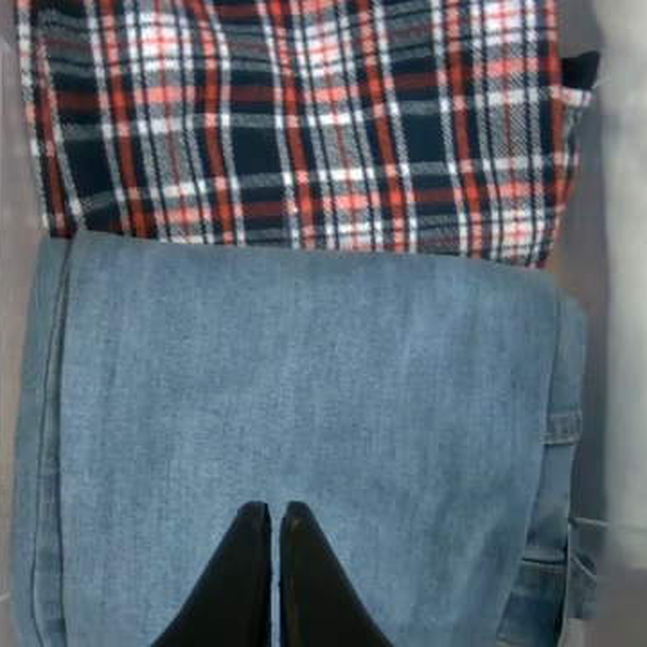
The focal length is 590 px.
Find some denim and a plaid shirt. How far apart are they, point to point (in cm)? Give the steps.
Denim: at (349, 383), depth: about 21.5 cm
Plaid shirt: at (326, 124), depth: about 25.1 cm
Gap across the image: about 10.8 cm
Depth gap = 25.1 - 21.5 = 3.6 cm
Distance = sqrt(gap across the image^2 + depth gap^2) = sqrt(10.8^2 + 3.6^2) = 11.4 cm
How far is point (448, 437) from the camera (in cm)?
21.6
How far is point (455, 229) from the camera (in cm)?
25.0
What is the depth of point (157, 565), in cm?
20.7
